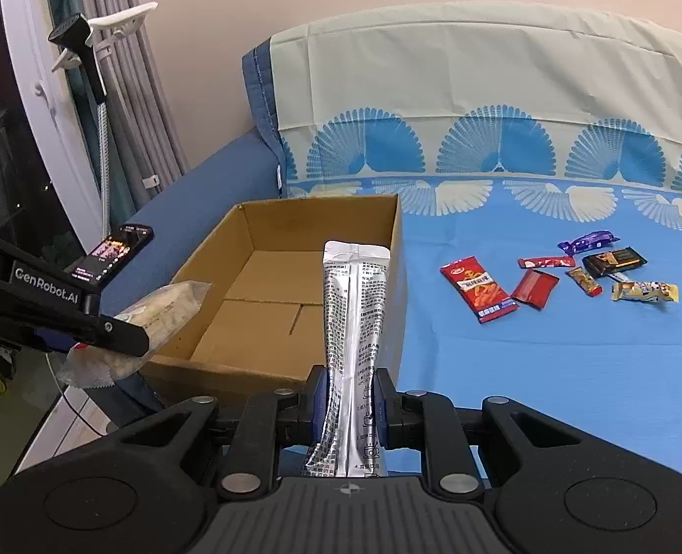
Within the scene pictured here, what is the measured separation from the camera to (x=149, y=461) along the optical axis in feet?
0.189

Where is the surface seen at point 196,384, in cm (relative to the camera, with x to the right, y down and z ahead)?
(-15.1, 11.1, 35.6)

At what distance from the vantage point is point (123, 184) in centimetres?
91.0

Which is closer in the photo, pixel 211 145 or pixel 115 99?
pixel 115 99

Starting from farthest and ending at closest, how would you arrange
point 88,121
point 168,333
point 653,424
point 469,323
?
point 88,121
point 469,323
point 653,424
point 168,333

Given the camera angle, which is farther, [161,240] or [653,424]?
[161,240]

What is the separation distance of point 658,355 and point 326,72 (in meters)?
0.828

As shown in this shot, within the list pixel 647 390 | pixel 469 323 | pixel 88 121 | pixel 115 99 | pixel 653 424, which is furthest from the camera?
pixel 88 121

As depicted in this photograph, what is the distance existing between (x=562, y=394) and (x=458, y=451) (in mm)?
397

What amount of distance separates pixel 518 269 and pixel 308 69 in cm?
62.1

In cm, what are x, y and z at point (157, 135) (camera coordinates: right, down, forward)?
(-59.2, -45.9, 102.7)

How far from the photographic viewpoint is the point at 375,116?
0.763 metres

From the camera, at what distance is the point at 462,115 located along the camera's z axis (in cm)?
71.6

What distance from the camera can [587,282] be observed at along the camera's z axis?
19.29 inches

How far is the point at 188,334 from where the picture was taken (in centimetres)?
48.2

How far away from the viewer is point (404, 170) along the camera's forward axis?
0.808 metres

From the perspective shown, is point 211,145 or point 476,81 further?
point 211,145

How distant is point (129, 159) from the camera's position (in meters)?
0.887

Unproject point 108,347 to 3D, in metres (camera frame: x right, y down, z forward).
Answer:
(-0.129, 0.038, 0.173)

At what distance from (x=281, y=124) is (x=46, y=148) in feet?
2.696

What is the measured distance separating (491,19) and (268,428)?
850mm

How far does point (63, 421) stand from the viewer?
0.907 meters

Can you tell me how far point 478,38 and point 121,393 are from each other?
897mm
